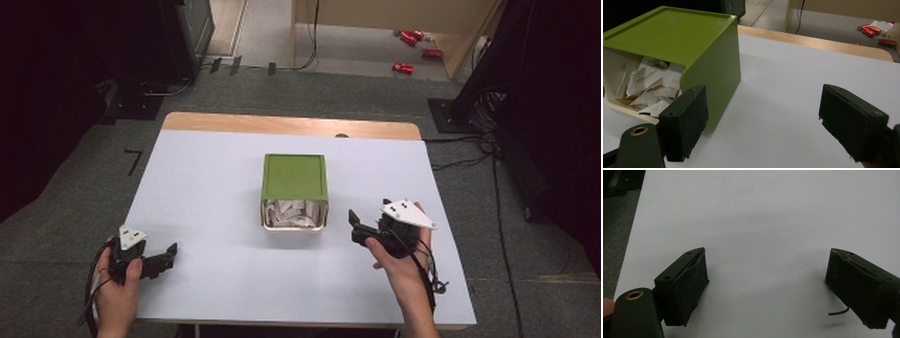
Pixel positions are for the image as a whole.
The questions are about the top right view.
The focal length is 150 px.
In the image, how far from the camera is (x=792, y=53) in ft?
1.205

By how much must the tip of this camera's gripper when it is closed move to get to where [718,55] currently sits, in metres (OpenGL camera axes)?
(-0.050, 0.041, -0.076)

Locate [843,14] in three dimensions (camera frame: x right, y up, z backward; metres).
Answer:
(0.813, 0.612, -1.329)

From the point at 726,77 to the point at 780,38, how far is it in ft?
0.926

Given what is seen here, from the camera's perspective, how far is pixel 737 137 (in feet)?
0.737

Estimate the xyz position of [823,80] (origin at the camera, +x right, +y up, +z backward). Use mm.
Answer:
(145, 7, -305)

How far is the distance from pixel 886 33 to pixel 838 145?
2141mm

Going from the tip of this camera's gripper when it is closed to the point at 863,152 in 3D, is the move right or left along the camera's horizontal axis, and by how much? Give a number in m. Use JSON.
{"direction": "right", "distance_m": 0.041}

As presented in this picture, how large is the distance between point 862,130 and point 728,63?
18.4cm

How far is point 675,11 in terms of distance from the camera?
237 mm

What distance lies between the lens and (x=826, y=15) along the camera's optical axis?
2105 millimetres

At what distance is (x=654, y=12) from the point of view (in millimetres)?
226

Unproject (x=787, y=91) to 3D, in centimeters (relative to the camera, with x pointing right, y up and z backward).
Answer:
(6.8, -1.4, -28.5)

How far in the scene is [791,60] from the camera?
349 millimetres

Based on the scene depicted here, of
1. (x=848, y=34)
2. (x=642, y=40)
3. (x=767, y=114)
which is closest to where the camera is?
(x=642, y=40)

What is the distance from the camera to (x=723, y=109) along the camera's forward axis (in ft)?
0.799

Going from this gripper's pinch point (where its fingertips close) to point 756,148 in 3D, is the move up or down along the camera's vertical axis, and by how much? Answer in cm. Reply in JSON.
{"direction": "down", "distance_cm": 8.5}

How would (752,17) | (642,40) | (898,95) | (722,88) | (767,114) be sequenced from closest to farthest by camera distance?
1. (642,40)
2. (722,88)
3. (767,114)
4. (898,95)
5. (752,17)

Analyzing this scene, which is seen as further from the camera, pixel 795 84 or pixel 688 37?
pixel 795 84

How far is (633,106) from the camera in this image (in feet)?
0.689

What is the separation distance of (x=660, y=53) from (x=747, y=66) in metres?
0.198

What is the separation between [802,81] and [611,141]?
331 millimetres

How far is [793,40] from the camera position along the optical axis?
43.6 cm

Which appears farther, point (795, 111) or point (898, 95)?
point (898, 95)

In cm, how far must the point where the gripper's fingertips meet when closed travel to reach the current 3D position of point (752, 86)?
18.1

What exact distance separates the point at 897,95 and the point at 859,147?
304mm

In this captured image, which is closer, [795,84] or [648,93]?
[648,93]
